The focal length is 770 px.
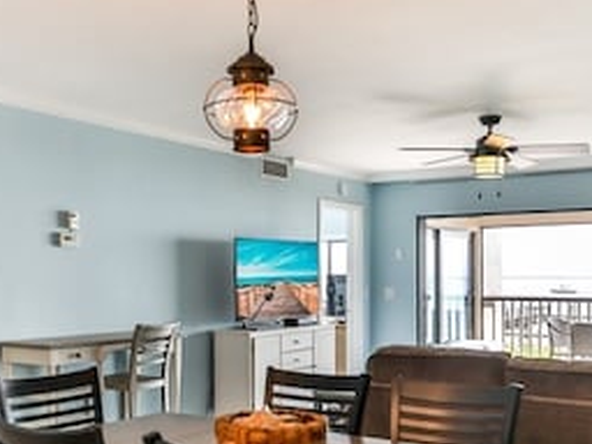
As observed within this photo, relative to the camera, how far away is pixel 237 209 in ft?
22.0

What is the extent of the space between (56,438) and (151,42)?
2.50 metres

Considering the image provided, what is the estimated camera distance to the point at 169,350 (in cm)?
511

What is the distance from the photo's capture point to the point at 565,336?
9086 millimetres

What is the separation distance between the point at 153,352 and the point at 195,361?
1.32 meters

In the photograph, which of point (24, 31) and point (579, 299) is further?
point (579, 299)

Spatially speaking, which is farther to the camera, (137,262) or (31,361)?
(137,262)

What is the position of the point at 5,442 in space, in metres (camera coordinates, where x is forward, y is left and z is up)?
(1.92, 0.73, -0.56)

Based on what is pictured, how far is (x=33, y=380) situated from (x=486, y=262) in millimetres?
8281

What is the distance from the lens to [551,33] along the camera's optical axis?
3.65 m

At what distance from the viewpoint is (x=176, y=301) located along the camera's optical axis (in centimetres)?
604

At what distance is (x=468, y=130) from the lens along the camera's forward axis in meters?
5.94

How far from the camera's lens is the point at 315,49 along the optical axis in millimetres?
3933

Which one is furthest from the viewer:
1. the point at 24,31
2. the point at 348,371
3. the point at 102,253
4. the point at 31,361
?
the point at 348,371

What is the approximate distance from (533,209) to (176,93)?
431 cm

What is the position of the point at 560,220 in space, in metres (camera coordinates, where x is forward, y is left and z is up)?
(8.38, -2.90, 0.00)

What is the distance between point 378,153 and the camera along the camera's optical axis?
705 cm

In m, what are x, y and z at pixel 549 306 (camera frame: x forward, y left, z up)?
(9.84, -3.28, -1.10)

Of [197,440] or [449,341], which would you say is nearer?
[197,440]

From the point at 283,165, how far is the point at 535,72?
3139mm

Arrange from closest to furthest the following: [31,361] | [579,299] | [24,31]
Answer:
[24,31] → [31,361] → [579,299]

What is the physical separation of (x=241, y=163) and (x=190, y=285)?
1.25 metres

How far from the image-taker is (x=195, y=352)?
6.22 metres
